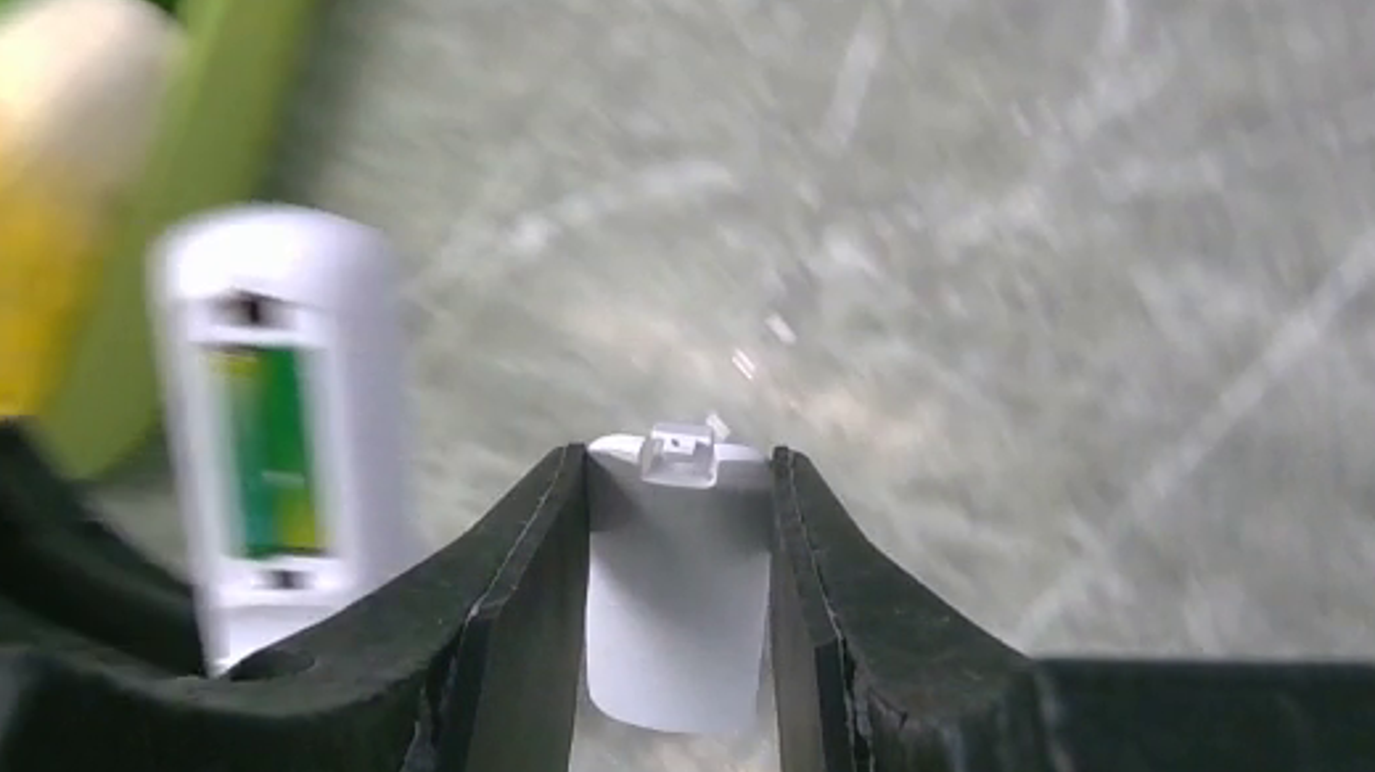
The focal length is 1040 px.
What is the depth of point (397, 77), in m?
0.499
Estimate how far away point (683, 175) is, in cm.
43.7
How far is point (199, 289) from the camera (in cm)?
20.9
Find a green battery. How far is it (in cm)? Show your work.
Position in the image: (263, 392)
Endpoints: (256, 347), (283, 557)
Size in pixels = sqrt((283 - 256)^2 + (557 - 347)^2) = 212 px
True size ≈ 4.6 cm
Distance from the camera = focal length * true size / size in pixels = 1040 * 4.6 / 212 = 22.6 cm
